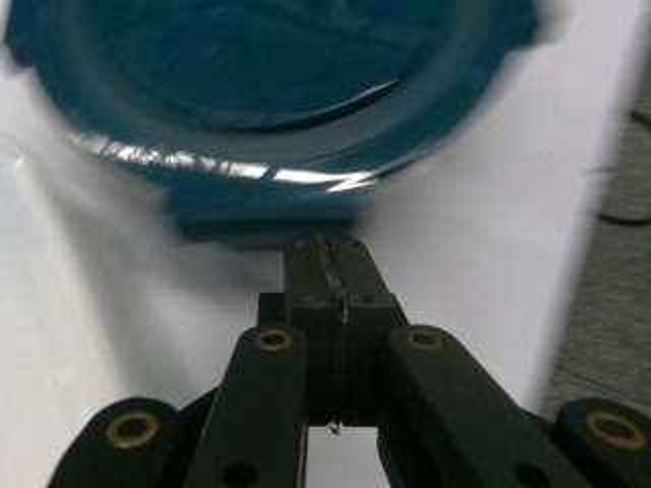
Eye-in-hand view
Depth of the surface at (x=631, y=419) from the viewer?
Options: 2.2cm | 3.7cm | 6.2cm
6.2cm
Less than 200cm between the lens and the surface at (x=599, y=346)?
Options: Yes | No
Yes
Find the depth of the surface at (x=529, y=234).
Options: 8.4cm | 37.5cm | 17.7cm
17.7cm
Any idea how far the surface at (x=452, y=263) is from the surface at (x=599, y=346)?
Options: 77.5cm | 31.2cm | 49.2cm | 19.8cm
77.5cm
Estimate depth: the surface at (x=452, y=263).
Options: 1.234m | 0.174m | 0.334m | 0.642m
0.174m
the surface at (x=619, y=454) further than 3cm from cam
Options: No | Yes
Yes
